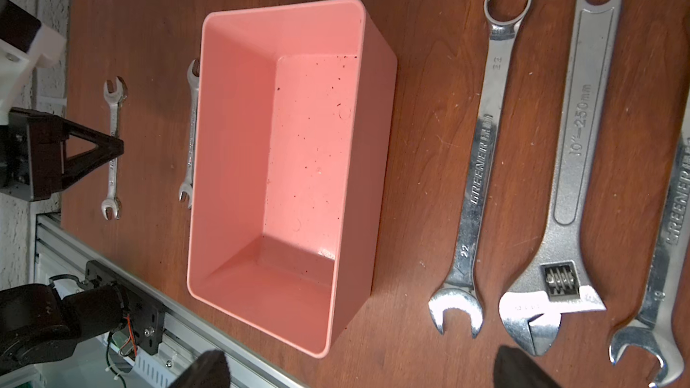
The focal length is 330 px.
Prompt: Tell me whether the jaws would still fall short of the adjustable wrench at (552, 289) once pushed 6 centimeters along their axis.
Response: Yes

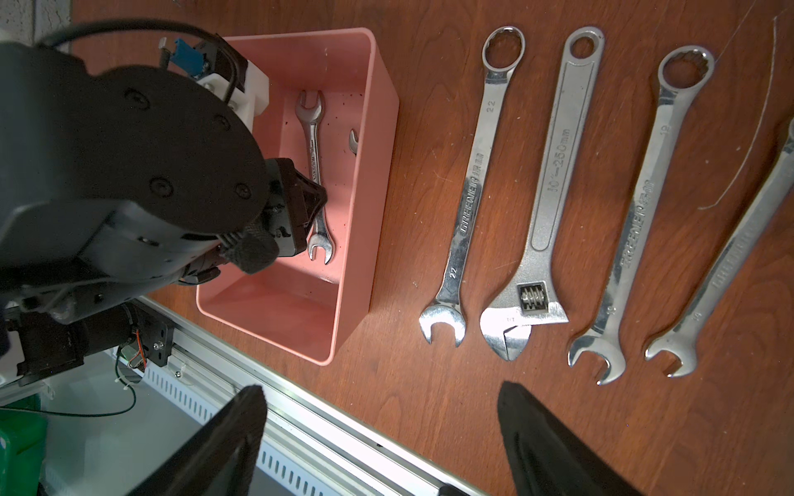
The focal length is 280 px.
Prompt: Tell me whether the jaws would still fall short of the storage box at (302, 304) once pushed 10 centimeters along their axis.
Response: Yes

